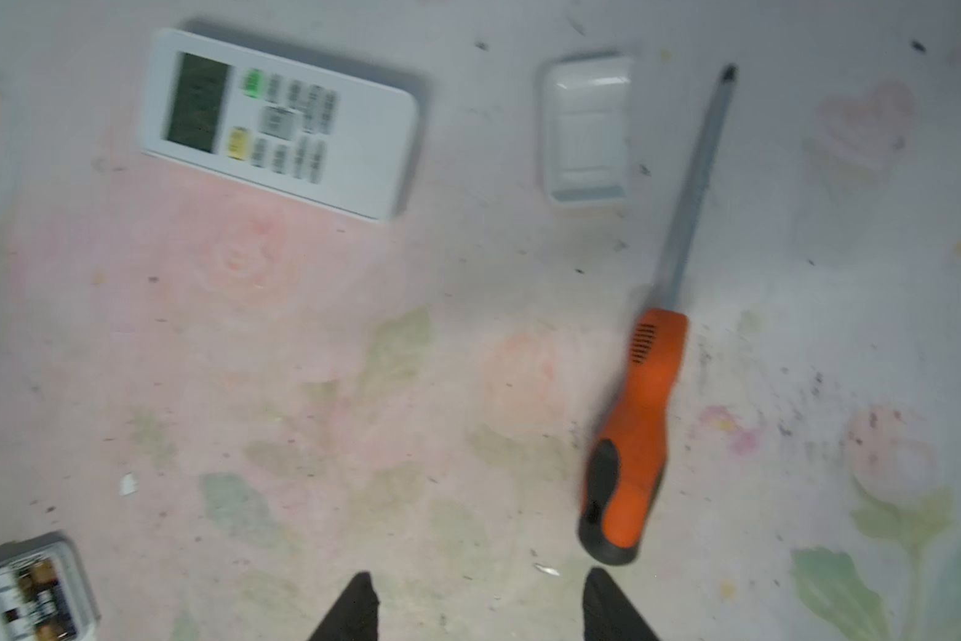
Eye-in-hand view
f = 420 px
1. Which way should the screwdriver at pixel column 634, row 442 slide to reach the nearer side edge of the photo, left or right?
Right.
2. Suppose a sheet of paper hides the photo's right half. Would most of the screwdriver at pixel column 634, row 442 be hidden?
Yes.
